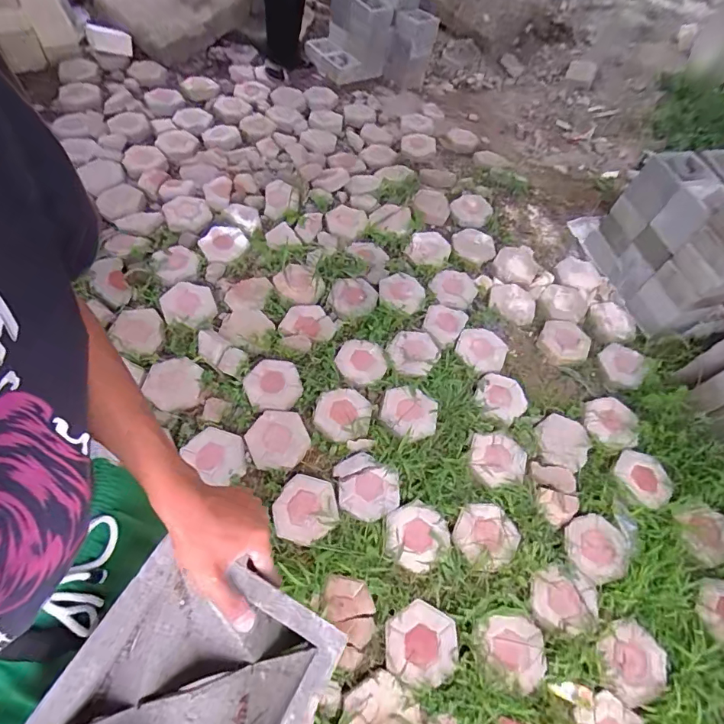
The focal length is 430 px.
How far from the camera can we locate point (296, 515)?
4.303 ft

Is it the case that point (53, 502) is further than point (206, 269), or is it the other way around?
point (206, 269)

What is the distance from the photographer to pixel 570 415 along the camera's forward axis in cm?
158.9

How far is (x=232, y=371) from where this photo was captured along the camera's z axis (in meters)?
1.572

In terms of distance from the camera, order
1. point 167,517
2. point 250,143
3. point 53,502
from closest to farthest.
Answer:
point 53,502 → point 167,517 → point 250,143

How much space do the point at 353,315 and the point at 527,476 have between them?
868 mm

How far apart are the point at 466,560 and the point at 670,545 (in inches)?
25.42

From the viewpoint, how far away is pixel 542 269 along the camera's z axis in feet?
6.400

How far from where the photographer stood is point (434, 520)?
53.11 inches

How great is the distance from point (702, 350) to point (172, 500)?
1.910 meters

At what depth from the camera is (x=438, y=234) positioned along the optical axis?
6.345 ft

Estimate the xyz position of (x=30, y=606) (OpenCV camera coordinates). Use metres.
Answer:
(-0.242, 0.179, 0.313)

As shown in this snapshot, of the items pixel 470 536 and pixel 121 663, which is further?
pixel 470 536

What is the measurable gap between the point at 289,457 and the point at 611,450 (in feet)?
3.701

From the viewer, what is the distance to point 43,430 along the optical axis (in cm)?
28.1

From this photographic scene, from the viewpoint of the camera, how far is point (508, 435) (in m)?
1.527

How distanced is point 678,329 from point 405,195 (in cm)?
133.9

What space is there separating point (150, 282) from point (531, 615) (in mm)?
1744

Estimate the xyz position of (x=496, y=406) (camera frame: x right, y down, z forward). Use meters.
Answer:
(0.495, 0.164, 1.571)

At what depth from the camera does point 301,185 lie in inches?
76.67

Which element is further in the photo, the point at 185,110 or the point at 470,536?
the point at 185,110

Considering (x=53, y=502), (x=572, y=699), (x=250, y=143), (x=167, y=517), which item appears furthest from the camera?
(x=250, y=143)

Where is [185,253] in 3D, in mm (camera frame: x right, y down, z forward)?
(-749, -461, 1813)
